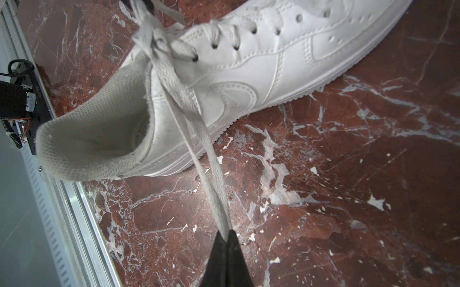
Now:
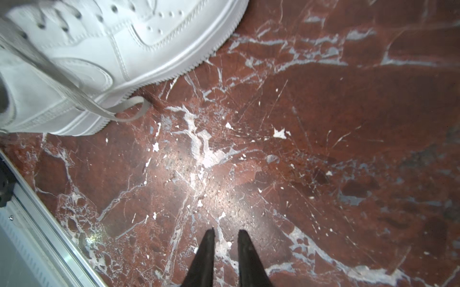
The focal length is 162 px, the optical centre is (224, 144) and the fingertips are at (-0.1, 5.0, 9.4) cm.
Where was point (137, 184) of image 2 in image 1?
[185, 188]
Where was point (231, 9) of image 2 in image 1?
[370, 46]
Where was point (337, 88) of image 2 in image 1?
out of view
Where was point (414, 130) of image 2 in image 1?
out of view
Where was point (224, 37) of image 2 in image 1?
[339, 74]
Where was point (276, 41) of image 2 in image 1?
[405, 102]
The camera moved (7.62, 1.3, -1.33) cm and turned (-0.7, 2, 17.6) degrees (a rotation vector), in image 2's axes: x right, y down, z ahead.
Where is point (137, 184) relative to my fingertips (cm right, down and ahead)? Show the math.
Same point in image 1: (185, 188)
Lens distortion: small
Without the rotation = (185, 188) rotated by (0.7, -2, -17.6) degrees = (194, 197)
Shift in x = 194 - 137 = 57 px
Pixels from centre = 194 - 224 = -30 px
Depth = (focal length × move right - pixels from centre × move ahead) / shift = (162 × 7.62 - (-30) × (-1.33)) / 57 = (1234.44 - 39.9) / 57 = 1194.54 / 57 = 21.0 cm
Right of the camera ≈ -11.3 cm
Down from the camera ≈ 4.7 cm
Offset = (right, down, depth) - fingertips = (-11.3, 4.7, 21.0) - (-0.1, 5.0, 9.4) = (-11.2, -0.3, 11.6) cm
Between the fingers? no
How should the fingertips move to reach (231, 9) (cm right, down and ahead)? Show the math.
Same point in image 1: (370, 46)
Lens distortion: small
Without the rotation = (370, 46) rotated by (0.7, -2, -17.6) degrees = (326, 8)
Shift in x = 326 - 231 = 95 px
Pixels from centre = 326 - 224 = 102 px
Depth = (focal length × move right - pixels from centre × move ahead) / shift = (162 × 7.62 - 102 × (-1.33)) / 95 = (1234.44 - (-135.66)) / 95 = 1370.1 / 95 = 14.4 cm
Right of the camera ≈ 0.7 cm
Down from the camera ≈ -11.3 cm
Offset = (right, down, depth) - fingertips = (0.7, -11.3, 14.4) - (-0.1, 5.0, 9.4) = (0.8, -16.3, 5.0) cm
Between the fingers? no
